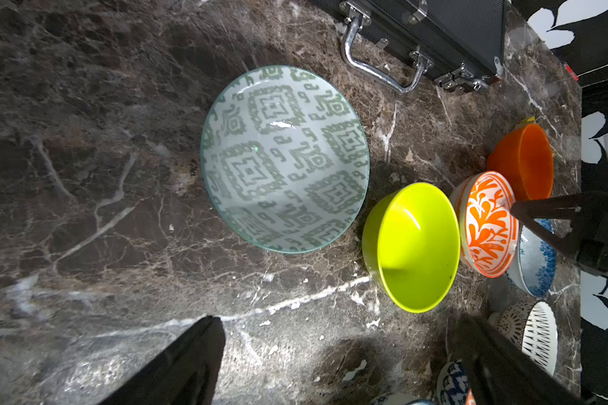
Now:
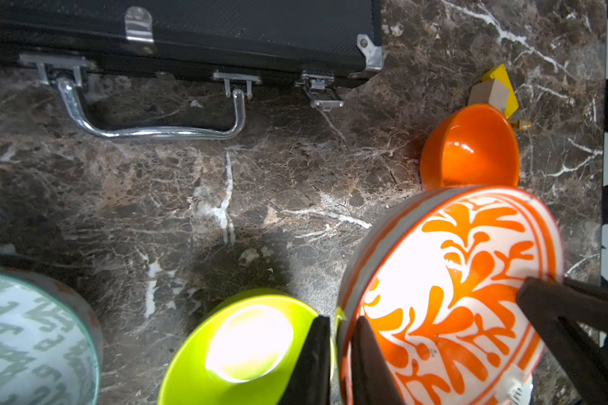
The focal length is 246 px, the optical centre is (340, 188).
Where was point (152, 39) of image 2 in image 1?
[425, 15]
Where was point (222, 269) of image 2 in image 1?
[380, 179]
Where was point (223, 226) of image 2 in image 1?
[385, 150]
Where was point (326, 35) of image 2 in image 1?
[483, 49]
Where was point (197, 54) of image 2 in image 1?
[428, 33]
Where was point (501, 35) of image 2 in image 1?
[530, 100]
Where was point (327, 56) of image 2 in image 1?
[481, 60]
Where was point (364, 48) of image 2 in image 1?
[496, 64]
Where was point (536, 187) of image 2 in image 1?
hidden
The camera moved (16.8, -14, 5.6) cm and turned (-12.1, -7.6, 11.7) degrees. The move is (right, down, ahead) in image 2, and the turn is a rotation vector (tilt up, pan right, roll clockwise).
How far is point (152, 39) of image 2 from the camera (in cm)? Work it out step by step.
Match in image 1: (425, 15)
Lens distortion: small, but non-square pixels can throw off triangulation
Depth ≈ 12.9 cm
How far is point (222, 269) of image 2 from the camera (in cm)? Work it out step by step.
Match in image 1: (380, 179)
Lens distortion: small
With the camera's turn undone = (380, 179) rotated by (12.1, 7.6, -11.7) degrees = (408, 113)
Parallax in x = 408 - 222 = 186 px
Pixels from centre = 408 - 340 = 68 px
Depth = (focal length × move right - pixels from centre × move ahead) / parallax = (246 × 16.8 - 68 × 5.6) / 186 = (4132.8 - 380.8) / 186 = 3752 / 186 = 20.2 cm
